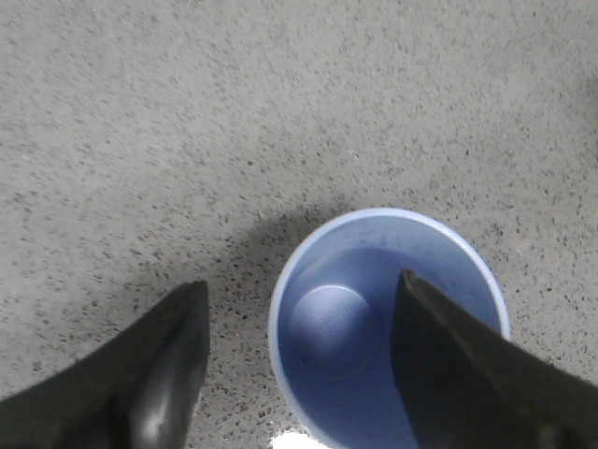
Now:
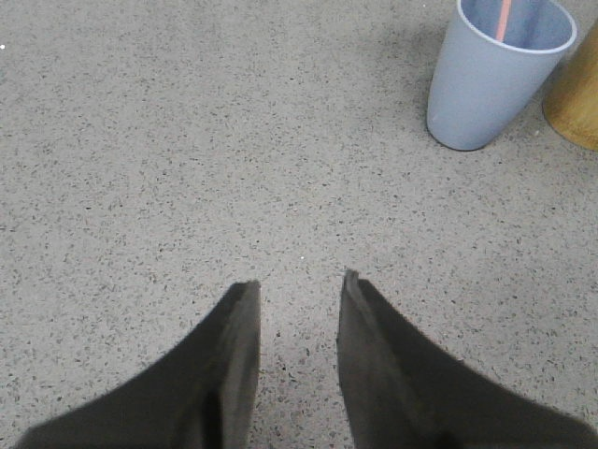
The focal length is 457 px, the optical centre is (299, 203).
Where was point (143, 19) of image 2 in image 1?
[3, 58]
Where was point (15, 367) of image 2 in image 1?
out of view
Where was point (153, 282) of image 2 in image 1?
out of view
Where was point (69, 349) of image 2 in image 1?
out of view
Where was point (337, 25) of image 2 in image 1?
[315, 41]
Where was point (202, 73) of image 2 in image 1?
[110, 168]
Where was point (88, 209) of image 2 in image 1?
out of view
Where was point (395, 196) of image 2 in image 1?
hidden
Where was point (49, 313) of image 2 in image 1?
out of view
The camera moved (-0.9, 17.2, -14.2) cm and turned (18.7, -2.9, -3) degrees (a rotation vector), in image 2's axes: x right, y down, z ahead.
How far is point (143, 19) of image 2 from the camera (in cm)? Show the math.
In image 1: (3, 58)
Lens distortion: small
Corrected for the turn = (3, 58) rotated by (-18.7, 2.9, 3) degrees = (52, 200)
Disparity in y = 200 - 19 = 181 px
Pixels from centre = 200 - 203 = -3 px
Depth = (focal length * move down - pixels from centre * move ahead) / disparity = (457 * 17.2 - (-3) * (-14.2)) / 181 = (7860.4 - 42.6) / 181 = 7817.8 / 181 = 43.2 cm
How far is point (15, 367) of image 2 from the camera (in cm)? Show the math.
In image 1: out of view, so can't triangulate
Depth by eye ~ 25.2 cm
